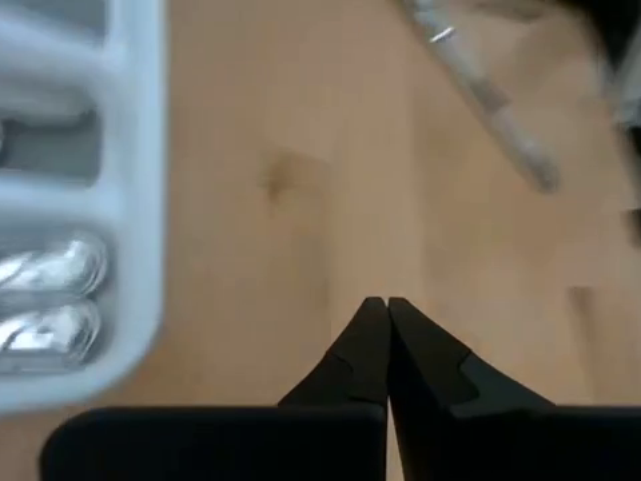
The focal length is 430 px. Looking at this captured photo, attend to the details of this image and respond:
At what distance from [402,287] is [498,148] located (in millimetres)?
116

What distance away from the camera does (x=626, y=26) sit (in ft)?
1.059

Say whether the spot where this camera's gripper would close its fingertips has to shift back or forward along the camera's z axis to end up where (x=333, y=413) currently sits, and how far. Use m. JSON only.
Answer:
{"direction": "back", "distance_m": 0.074}

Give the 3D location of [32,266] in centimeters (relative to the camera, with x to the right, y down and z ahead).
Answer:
(-9.0, 0.8, 13.9)

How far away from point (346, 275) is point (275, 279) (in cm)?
3.0

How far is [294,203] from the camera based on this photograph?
7.25 inches

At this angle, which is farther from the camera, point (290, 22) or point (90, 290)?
point (290, 22)

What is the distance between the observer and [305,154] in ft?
0.641

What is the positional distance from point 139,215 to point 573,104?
0.957 ft

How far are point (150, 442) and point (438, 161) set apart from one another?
0.696 ft

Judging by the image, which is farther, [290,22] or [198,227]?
[290,22]

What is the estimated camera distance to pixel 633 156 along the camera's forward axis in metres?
0.298

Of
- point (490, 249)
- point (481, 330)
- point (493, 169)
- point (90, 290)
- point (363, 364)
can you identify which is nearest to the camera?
point (363, 364)

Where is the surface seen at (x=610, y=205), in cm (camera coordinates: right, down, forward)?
(18.8, -2.3, 26.8)

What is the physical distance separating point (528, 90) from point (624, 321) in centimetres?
15.7

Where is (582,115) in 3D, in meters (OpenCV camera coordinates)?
(0.185, -0.088, 0.294)

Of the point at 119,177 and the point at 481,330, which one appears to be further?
the point at 481,330

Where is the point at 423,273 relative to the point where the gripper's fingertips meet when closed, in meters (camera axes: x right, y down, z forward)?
(0.031, -0.005, 0.087)

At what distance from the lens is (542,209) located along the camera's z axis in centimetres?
24.1

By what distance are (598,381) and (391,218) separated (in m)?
0.137

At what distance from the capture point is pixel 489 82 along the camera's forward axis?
267 mm

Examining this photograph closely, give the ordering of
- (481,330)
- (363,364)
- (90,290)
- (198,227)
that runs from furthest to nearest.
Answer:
(481,330) > (198,227) > (90,290) > (363,364)

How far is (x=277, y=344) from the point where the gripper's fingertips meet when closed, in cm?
6.3

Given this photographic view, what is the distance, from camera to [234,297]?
16.1 cm

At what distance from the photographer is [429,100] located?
0.784 feet

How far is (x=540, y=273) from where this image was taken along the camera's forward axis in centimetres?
22.3

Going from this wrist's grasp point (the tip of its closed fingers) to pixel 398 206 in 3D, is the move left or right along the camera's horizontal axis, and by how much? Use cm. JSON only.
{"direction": "right", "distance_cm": 2.1}
